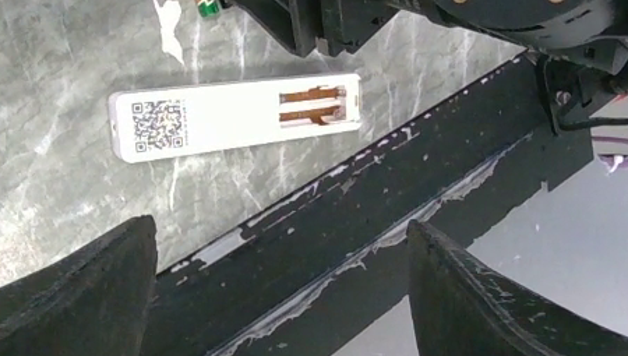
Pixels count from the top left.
Verify: the surface at x=52, y=217 has smaller depth from the camera than the surface at x=528, y=307. -> nope
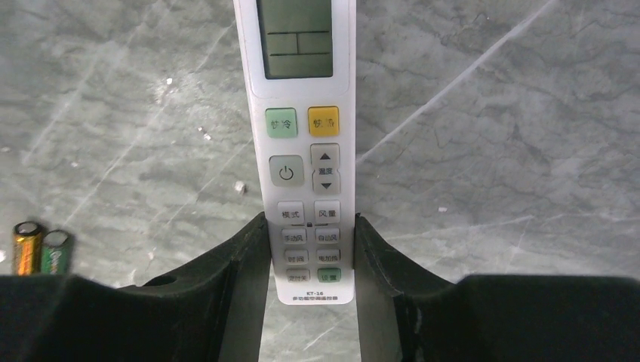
Verify: the surface at x=184, y=219 has smaller depth from the camera than the surface at x=45, y=52. -> nope
